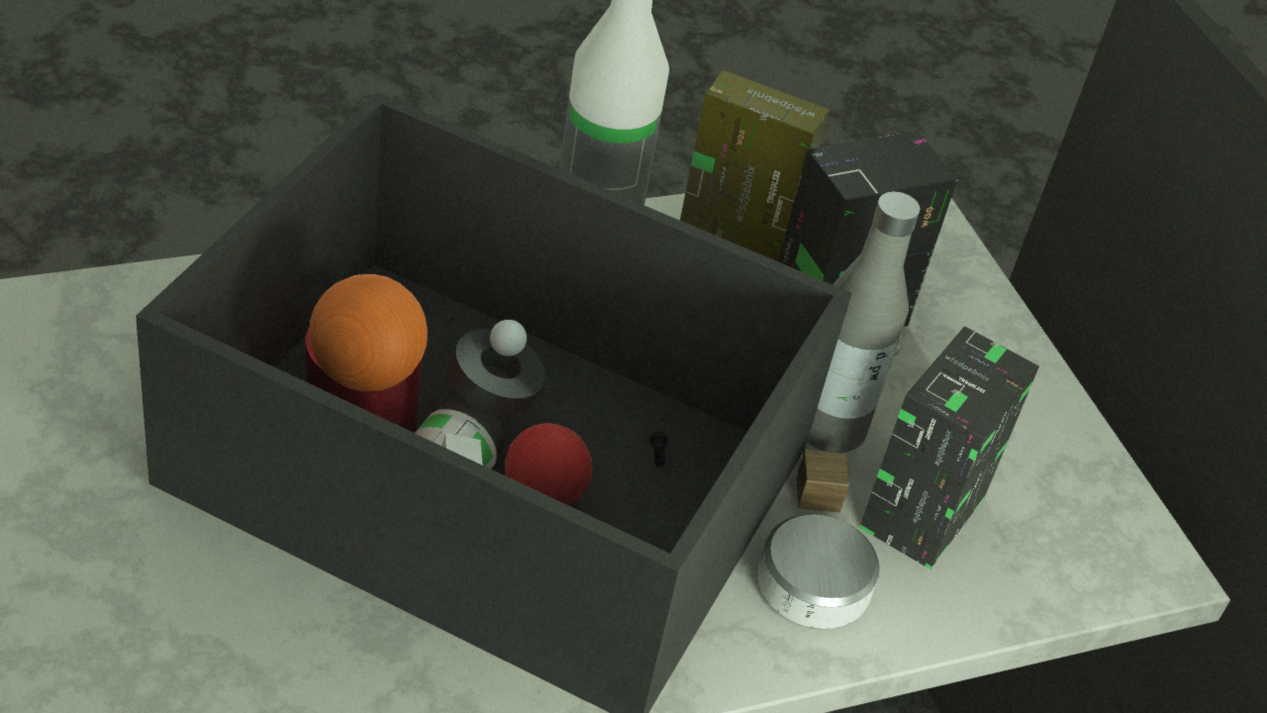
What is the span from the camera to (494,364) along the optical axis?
136.4 cm

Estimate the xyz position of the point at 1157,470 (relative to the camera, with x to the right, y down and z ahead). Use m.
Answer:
(0.495, 0.108, 1.706)

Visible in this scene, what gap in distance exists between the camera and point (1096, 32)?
10.921 feet

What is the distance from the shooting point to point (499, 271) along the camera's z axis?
1.442m

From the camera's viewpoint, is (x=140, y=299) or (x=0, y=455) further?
(x=140, y=299)

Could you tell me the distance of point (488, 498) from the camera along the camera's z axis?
1.143m

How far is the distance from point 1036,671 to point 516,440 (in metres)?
0.881

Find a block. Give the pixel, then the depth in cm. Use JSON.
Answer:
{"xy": [822, 480], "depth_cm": 136.0}

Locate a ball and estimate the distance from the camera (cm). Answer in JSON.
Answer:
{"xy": [508, 338], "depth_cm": 133.1}

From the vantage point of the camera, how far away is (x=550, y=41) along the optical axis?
3075 mm

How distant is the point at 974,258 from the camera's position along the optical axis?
5.318 feet

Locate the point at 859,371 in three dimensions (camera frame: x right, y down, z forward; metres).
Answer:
(0.171, 0.012, 1.364)

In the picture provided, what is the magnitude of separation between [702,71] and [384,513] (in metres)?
1.979

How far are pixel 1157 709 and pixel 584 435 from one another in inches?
28.21

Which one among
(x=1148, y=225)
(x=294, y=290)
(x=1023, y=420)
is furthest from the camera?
(x=1148, y=225)

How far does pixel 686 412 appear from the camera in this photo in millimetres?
1433

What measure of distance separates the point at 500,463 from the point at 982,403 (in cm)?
36.2

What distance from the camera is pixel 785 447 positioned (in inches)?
51.80

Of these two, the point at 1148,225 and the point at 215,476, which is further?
the point at 1148,225
